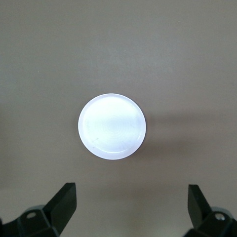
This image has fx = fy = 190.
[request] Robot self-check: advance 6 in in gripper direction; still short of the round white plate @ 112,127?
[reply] yes
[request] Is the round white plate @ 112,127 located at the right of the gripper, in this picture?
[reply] no
